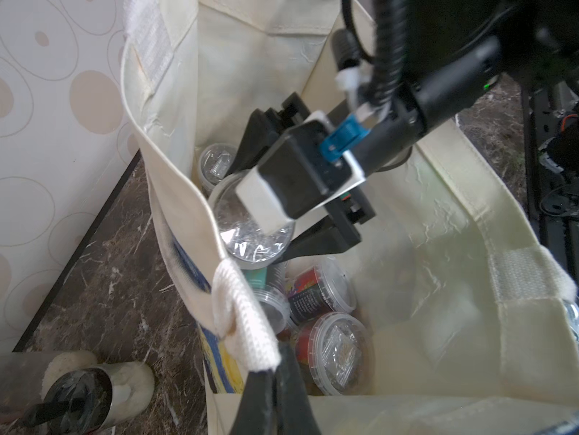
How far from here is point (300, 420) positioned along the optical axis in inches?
2.38

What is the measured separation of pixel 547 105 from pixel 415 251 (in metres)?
0.465

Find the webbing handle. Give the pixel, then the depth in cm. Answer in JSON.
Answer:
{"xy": [241, 312], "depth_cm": 8.3}

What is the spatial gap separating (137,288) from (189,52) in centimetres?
35.7

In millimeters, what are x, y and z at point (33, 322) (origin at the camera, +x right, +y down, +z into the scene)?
(-446, 171, 391)

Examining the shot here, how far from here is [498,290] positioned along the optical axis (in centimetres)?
17.7

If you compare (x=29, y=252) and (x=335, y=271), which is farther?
(x=29, y=252)

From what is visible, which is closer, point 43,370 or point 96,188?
point 43,370

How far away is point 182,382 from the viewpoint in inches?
13.13

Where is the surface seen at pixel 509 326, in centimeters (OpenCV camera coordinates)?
(14.0, 6.5, 16.5)

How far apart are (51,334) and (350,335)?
0.469m

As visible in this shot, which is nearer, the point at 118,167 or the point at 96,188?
the point at 96,188

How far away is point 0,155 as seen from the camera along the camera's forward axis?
0.323 m

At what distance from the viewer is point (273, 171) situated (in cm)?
11.9

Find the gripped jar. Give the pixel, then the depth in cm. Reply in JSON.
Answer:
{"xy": [253, 240], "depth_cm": 19.0}

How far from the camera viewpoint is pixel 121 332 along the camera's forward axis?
0.365 m

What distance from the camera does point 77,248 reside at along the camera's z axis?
439mm

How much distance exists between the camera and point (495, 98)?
49.7 centimetres

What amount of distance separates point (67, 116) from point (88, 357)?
1.220 feet
